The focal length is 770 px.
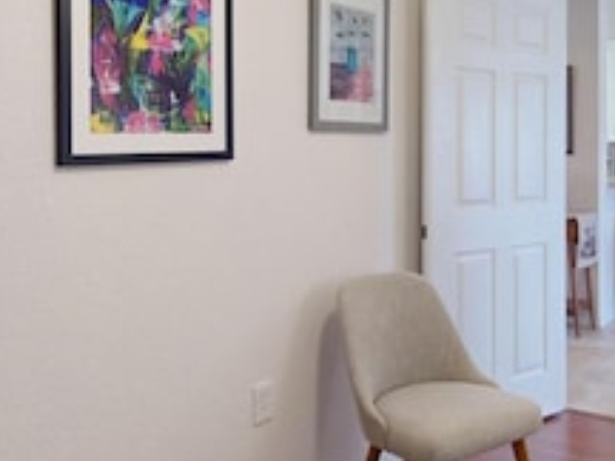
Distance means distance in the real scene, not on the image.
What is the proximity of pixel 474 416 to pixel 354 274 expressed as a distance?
79 cm

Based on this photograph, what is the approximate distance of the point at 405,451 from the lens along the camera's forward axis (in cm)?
231

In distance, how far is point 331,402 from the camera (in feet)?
9.57

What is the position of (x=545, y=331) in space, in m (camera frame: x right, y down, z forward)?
(1.13, 0.47, 3.59)

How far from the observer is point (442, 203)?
3154 mm

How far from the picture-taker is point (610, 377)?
4.11 meters

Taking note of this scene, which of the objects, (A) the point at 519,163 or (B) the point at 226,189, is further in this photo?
(A) the point at 519,163

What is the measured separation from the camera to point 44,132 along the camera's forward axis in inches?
77.9

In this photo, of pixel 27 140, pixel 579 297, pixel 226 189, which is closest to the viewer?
pixel 27 140

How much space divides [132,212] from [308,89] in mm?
818

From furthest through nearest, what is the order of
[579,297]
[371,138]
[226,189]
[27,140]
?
[579,297] > [371,138] > [226,189] > [27,140]

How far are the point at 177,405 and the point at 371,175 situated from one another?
114 cm

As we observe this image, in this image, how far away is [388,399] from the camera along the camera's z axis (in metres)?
2.57

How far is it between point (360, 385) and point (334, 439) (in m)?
0.49

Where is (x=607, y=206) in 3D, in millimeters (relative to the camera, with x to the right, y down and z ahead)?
(2145, -166, 5244)

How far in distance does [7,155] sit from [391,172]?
157 cm

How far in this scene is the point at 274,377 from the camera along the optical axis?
2.66 m

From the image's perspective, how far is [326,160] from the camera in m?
2.81

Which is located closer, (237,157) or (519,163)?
(237,157)

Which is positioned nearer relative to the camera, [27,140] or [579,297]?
[27,140]

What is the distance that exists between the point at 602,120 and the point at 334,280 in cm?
303

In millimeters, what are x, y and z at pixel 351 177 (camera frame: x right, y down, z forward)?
(181, -204, 2926)

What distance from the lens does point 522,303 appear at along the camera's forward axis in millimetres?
3479
